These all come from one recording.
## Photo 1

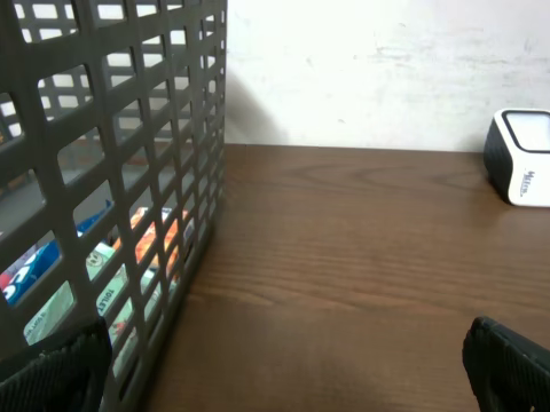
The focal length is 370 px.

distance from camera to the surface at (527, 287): 33.2 centimeters
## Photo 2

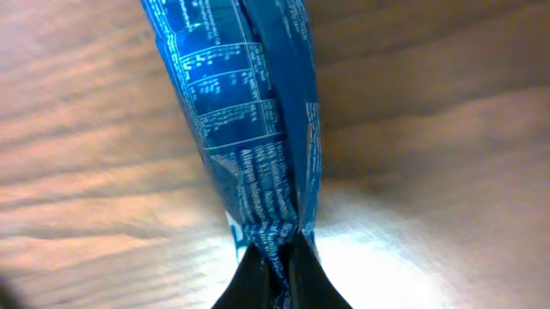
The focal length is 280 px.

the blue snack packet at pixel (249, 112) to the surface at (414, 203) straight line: 7.7 centimeters
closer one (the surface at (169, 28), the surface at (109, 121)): the surface at (169, 28)
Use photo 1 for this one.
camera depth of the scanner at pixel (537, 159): 41.9 centimeters
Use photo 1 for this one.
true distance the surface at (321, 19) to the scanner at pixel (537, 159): 32.7 centimeters
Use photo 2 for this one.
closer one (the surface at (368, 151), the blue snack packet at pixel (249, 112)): the blue snack packet at pixel (249, 112)
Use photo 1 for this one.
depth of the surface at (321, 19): 51.1 centimeters
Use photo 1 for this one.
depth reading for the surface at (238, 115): 59.3 centimeters
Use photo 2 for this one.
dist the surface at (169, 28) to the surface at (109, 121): 6.5 centimeters
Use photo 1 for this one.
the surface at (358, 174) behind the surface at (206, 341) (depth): 23.1 centimeters
